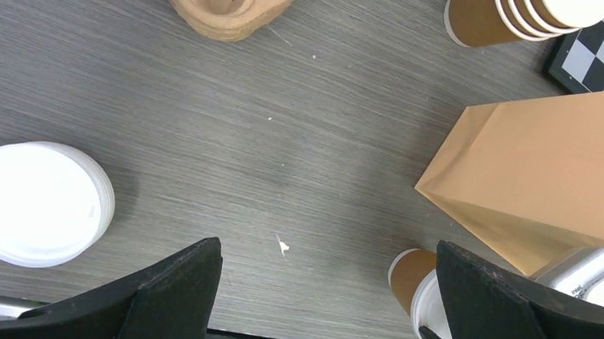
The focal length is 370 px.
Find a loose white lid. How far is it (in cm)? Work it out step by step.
Location: (38, 204)
Edge pixels: (44, 141), (44, 267)
Apparent span = 267 − 141 = 126 px
Actual span ≈ 9.4 cm
Depth = focal length × actual span / apparent span = 370 × 9.4 / 126 = 27.6 cm
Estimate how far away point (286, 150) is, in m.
0.359
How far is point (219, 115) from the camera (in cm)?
33.6
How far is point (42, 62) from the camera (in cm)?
29.0
